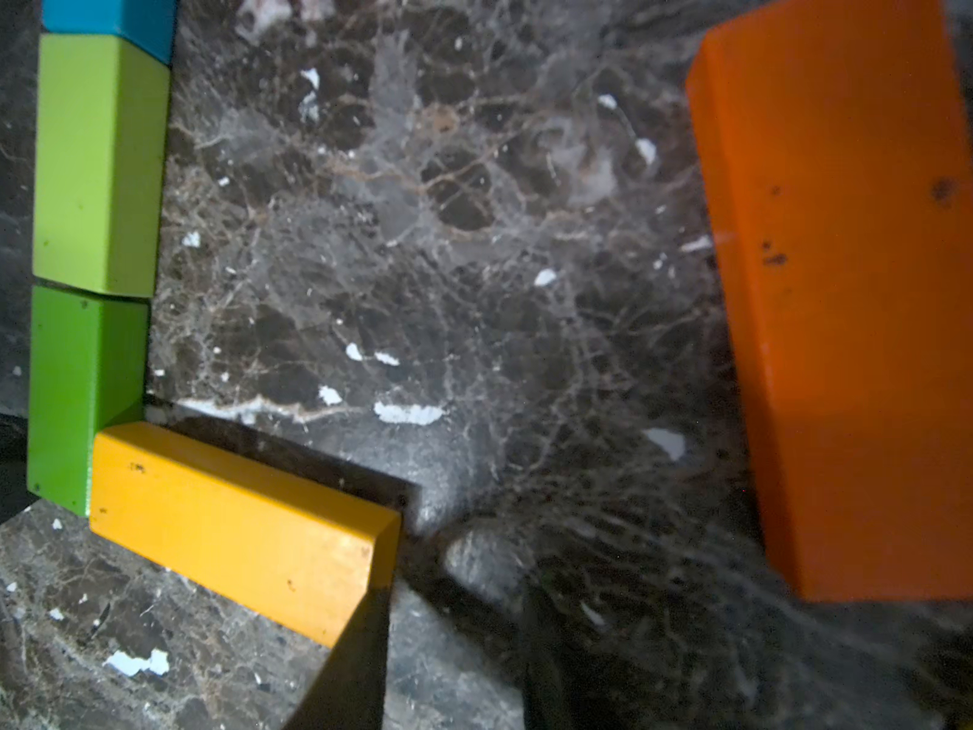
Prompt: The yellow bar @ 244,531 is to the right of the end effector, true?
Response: no

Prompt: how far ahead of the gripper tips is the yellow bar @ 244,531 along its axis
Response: 1.2 centimeters

